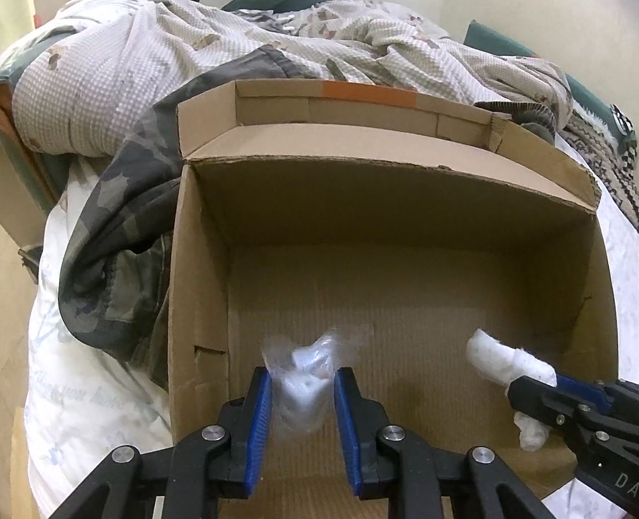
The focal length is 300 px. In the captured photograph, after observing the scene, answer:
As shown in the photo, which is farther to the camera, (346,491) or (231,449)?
(346,491)

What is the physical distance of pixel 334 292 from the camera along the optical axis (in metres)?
0.220

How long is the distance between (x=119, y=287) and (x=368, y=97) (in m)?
0.284

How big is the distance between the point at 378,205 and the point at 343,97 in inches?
6.53

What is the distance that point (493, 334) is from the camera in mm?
224

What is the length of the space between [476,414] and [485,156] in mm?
211

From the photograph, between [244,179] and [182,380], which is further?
[244,179]

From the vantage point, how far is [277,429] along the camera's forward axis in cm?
17.8

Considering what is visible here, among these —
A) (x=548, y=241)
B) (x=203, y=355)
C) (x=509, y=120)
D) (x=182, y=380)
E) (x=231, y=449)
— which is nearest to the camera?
(x=231, y=449)

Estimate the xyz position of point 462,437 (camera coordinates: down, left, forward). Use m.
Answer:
(0.137, -0.117, 0.189)

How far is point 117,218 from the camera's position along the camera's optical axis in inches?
7.63

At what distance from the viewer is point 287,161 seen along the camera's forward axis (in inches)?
5.18

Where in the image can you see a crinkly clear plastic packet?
(306,380)

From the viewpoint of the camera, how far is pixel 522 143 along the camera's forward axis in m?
0.247

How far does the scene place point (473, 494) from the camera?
0.048 meters

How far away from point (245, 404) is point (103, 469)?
1.98 inches

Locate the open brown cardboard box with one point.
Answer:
[198,277]

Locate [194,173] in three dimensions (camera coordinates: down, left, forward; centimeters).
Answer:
(-4.2, 5.7, 12.9)

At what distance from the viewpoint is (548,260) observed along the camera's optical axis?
0.216 meters
